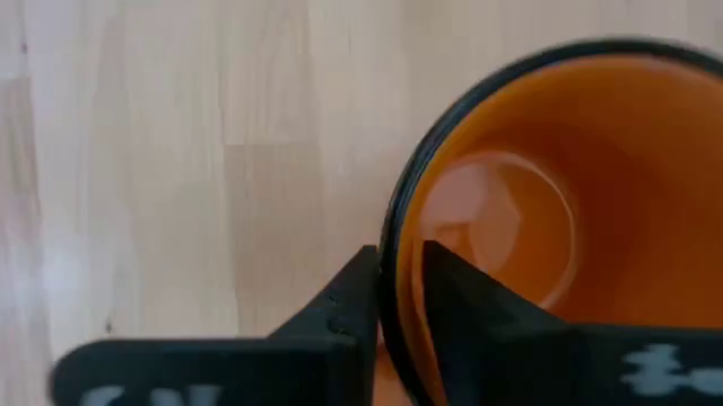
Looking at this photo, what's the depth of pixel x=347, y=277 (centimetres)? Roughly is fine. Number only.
8

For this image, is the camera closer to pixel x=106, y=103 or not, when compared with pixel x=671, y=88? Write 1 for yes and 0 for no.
0

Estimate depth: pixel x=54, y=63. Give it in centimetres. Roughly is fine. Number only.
18

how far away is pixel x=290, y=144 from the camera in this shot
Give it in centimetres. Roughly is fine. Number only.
18

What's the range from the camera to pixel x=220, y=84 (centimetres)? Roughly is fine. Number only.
18

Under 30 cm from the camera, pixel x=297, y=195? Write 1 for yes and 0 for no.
1

